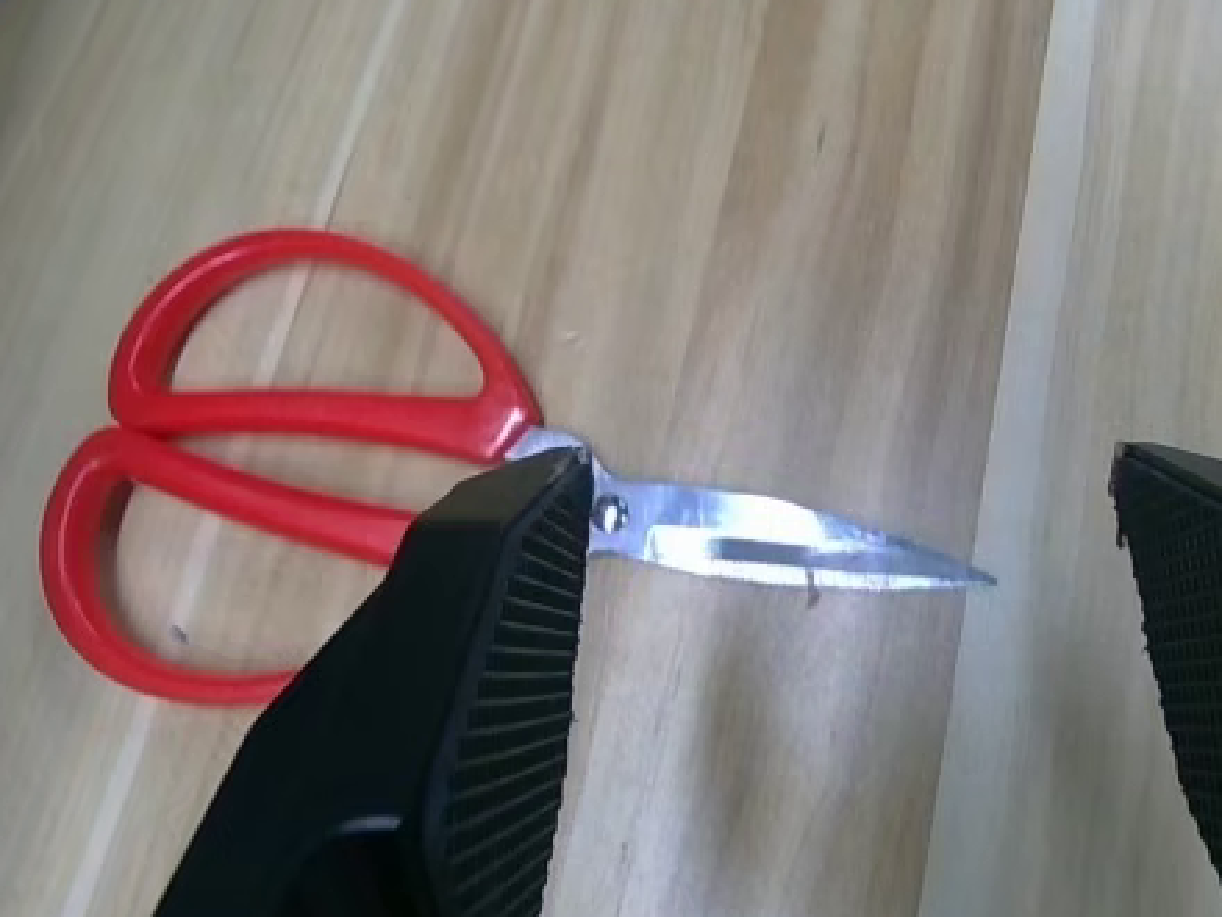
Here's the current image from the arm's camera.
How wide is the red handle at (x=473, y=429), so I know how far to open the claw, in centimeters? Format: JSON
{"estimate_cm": 3.9}
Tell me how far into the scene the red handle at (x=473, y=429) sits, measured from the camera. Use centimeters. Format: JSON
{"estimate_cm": 19.4}
